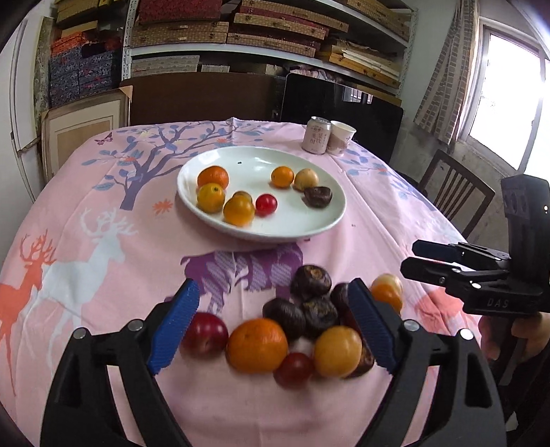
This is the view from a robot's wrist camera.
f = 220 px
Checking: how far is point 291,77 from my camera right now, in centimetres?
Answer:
Estimated at 99.1cm.
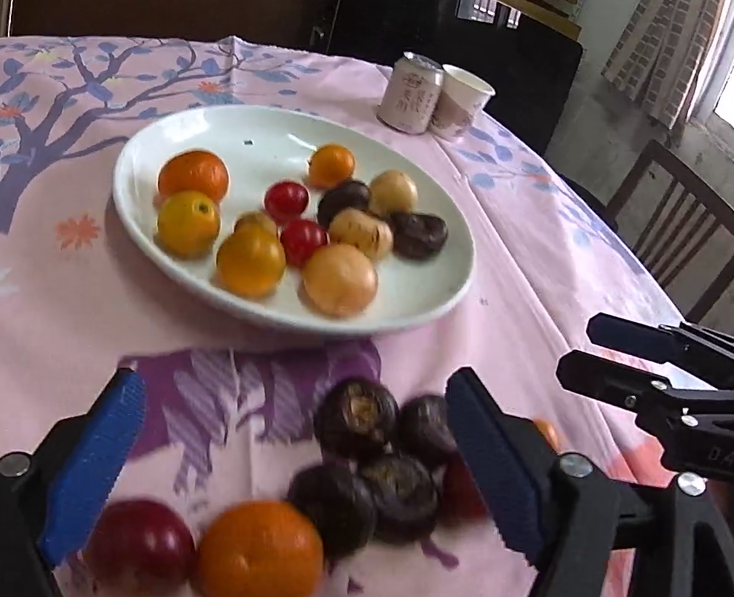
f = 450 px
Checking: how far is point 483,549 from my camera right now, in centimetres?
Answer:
Estimated at 19.5cm.
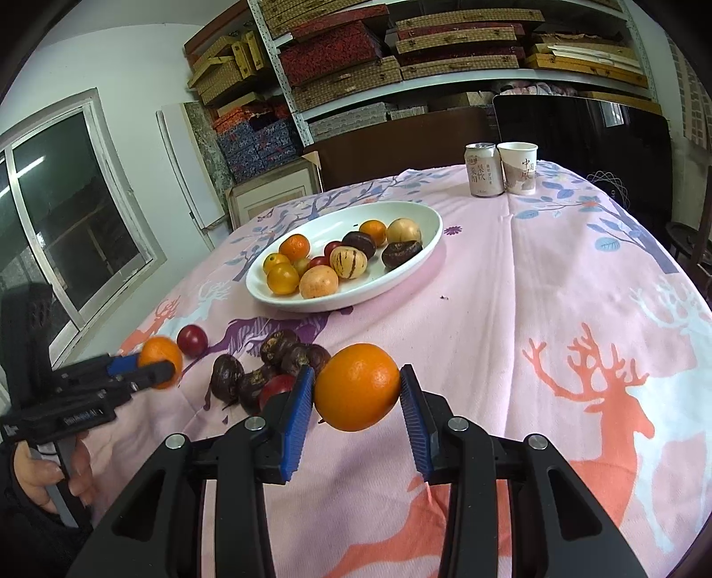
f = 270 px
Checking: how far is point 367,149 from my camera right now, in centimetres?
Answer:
Estimated at 112.2cm.
